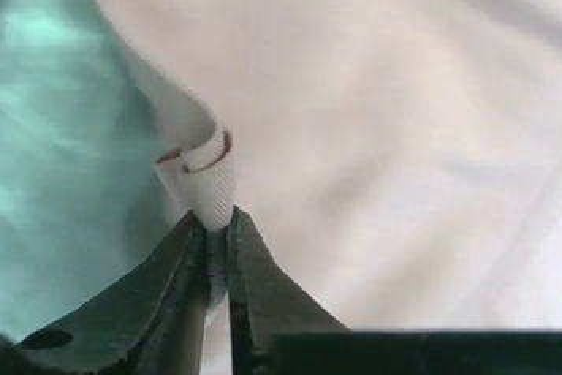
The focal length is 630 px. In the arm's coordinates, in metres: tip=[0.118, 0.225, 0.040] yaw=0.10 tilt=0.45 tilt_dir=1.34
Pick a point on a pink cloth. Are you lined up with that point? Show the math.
Pink cloth: pixel (453, 38)
Where the gripper would land: (204, 166)
Offset right in the image ~ 0.071 m
Offset up in the image ~ 0.033 m
Image right, in the arm's axes = (cos(yaw), sin(yaw)) = (cos(0.10), sin(0.10)) = (0.995, 0.100)
Image up, in the arm's axes = (-sin(yaw), cos(yaw)) = (-0.100, 0.995)
Move = offset right * image right + offset up * image up = 0.071 * (0.995, 0.100) + 0.033 * (-0.100, 0.995) = (0.067, 0.040) m
New position = tip + move = (0.118, 0.225) + (0.067, 0.040) = (0.185, 0.265) m
Length of the move = sqrt(0.067**2 + 0.040**2) = 0.078 m
Lined up (within 0.02 m)? 0.078 >= 0.02, so no
